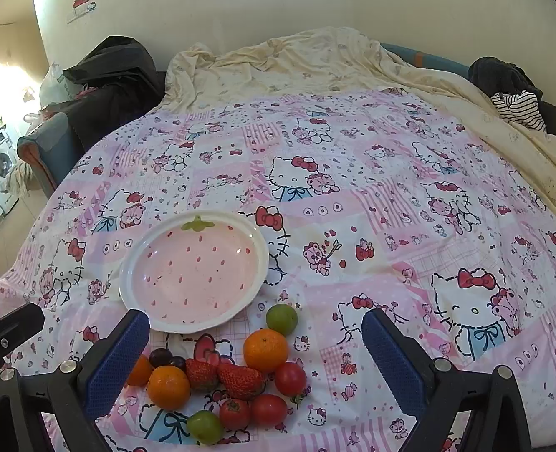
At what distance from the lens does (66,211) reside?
38.1cm

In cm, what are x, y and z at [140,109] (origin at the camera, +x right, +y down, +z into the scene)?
(-63.0, -55.6, 99.4)

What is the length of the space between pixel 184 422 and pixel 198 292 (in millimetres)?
163

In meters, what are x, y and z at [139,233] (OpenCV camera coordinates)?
(-0.213, 0.010, 0.358)

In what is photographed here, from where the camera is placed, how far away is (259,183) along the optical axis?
425 millimetres

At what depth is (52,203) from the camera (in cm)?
38.1

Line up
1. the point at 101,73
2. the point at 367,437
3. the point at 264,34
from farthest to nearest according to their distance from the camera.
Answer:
the point at 264,34 > the point at 101,73 > the point at 367,437

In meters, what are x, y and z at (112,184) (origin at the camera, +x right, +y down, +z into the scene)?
(-0.346, -0.092, 0.459)

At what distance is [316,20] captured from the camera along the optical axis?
3.859ft

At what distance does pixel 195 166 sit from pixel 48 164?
0.382 m

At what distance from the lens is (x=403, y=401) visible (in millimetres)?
65

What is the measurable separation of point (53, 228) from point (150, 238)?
23.5cm

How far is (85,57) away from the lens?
898 mm

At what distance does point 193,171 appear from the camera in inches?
19.30

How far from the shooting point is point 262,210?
37.5 cm

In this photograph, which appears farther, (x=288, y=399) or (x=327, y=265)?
(x=327, y=265)

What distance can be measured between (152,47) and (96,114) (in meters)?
0.843

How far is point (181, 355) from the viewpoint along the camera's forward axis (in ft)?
0.778

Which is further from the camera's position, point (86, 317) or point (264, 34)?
point (264, 34)

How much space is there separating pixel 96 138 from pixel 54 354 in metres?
0.685

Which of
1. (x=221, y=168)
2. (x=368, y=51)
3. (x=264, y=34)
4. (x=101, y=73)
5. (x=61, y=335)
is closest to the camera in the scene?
(x=61, y=335)

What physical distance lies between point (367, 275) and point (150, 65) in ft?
4.487

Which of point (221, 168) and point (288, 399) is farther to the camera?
point (221, 168)
